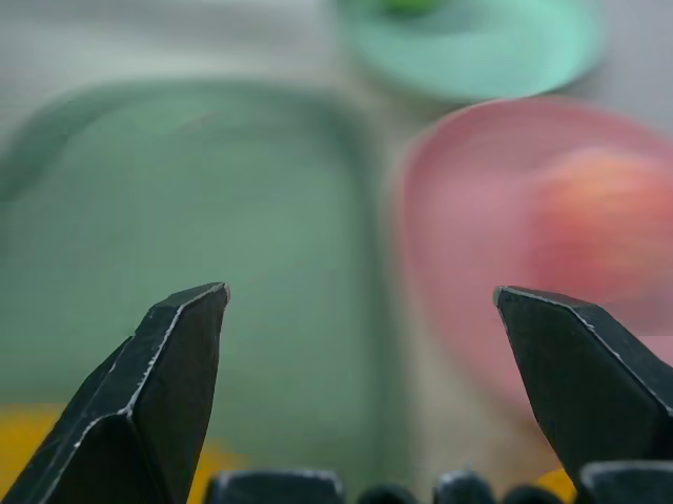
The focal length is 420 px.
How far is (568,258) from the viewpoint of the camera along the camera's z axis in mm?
201

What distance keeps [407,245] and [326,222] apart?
0.042 m

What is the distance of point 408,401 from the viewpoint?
17.0 centimetres

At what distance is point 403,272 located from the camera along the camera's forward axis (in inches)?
7.68

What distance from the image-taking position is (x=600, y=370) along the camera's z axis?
6.7 centimetres

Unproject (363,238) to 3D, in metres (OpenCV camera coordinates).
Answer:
(0.016, -0.006, 0.207)

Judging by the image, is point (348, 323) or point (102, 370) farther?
point (348, 323)

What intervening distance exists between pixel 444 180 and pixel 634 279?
0.103m

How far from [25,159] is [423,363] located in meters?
0.225

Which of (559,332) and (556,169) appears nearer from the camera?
(559,332)

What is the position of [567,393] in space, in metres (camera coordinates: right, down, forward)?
(0.044, 0.026, 0.076)

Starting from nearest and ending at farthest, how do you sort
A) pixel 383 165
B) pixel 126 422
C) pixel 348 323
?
pixel 126 422
pixel 348 323
pixel 383 165

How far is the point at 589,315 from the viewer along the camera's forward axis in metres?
0.073

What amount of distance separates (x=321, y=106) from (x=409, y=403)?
177 mm

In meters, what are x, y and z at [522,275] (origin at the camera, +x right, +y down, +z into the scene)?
(0.091, 0.012, 0.198)

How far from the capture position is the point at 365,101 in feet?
0.849

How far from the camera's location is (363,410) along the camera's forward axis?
0.551 feet

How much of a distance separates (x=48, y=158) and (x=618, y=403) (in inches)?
10.12

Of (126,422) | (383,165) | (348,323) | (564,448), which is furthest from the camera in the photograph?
(383,165)

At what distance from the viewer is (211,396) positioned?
0.086m

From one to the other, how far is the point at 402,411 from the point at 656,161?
20.0 cm

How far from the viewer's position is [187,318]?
0.249 feet

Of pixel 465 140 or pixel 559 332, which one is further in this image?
pixel 465 140
